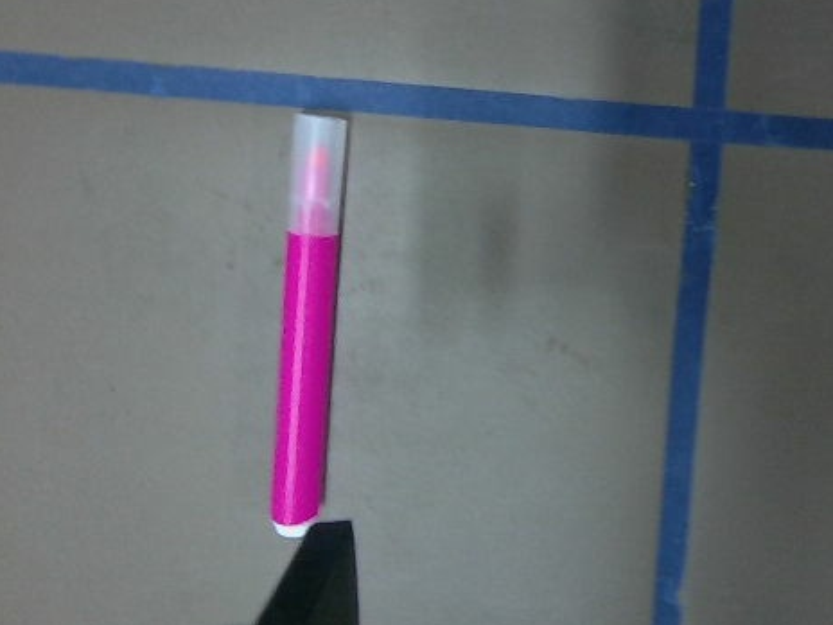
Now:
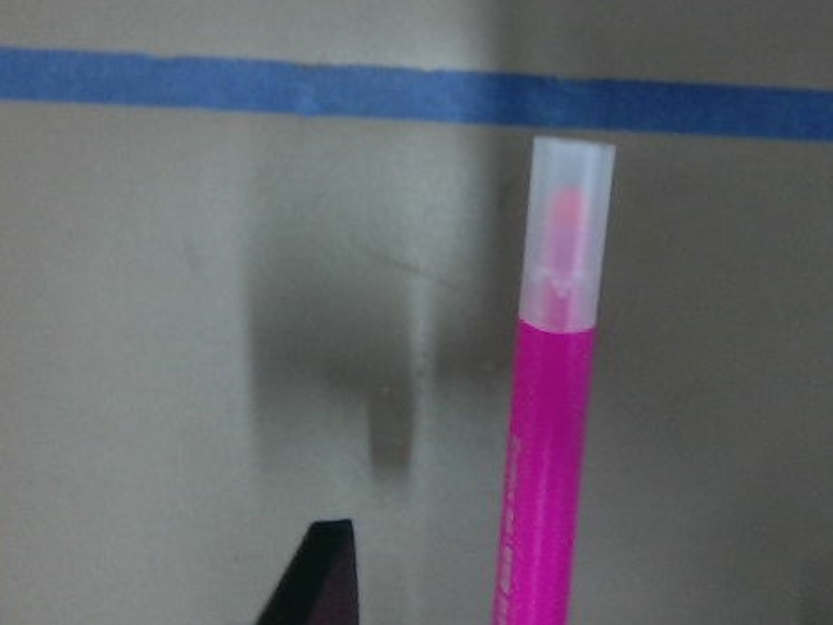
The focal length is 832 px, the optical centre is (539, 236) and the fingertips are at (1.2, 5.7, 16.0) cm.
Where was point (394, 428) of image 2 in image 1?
[212, 301]
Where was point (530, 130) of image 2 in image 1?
[298, 109]
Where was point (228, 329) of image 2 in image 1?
[108, 233]
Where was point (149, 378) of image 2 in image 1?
[58, 263]
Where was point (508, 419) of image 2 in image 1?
[283, 294]
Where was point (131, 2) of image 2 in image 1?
[52, 22]
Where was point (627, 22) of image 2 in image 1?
[358, 43]
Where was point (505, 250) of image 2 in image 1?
[283, 185]
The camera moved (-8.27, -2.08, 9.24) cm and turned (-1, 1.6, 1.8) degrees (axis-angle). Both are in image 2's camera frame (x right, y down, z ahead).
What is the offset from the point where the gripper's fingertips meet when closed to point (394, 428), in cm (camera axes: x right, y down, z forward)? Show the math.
Match in image 1: (212, 301)
Lens distortion: small
Corrected for the turn = (212, 301) rotated by (1, -1.6, -1.8) degrees = (187, 298)
Disparity in x = 187 - 394 = -207 px
Pixels from centre = 187 - 539 = -352 px
Depth = (focal length * move right - pixels from centre * move ahead) / disparity = (832 * (-8.27) - (-352) * 9.24) / (-207) = (-6880.64 - (-3252.48)) / (-207) = -3628.16 / (-207) = 17.5 cm
Right of the camera = (x - centre x) * depth / focal length = (394 - 539) * 17.5 / 832 = -3.0 cm
Down from the camera = (y - centre y) * depth / focal length = (428 - 236) * 17.5 / 832 = 4.0 cm
Offset = (right, down, depth) - fingertips = (-3.0, 4.0, 17.5) - (1.2, 5.7, 16.0) = (-4.2, -1.7, 1.5) cm
Between the fingers? no
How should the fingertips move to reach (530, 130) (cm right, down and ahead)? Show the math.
Match in image 1: (298, 109)
Lens distortion: small
Corrected for the turn = (298, 109) rotated by (1, -1.6, -1.8) degrees = (268, 101)
Disparity in x = 268 - 530 = -262 px
Pixels from centre = 268 - 539 = -271 px
Depth = (focal length * move right - pixels from centre * move ahead) / disparity = (832 * (-8.27) - (-271) * 9.24) / (-262) = (-6880.64 - (-2504.04)) / (-262) = -4376.6 / (-262) = 16.7 cm
Right of the camera = (x - centre x) * depth / focal length = (530 - 539) * 16.7 / 832 = -0.2 cm
Down from the camera = (y - centre y) * depth / focal length = (130 - 236) * 16.7 / 832 = -2.1 cm
Offset = (right, down, depth) - fingertips = (-0.2, -2.1, 16.7) - (1.2, 5.7, 16.0) = (-1.4, -7.8, 0.7) cm
Between the fingers? no
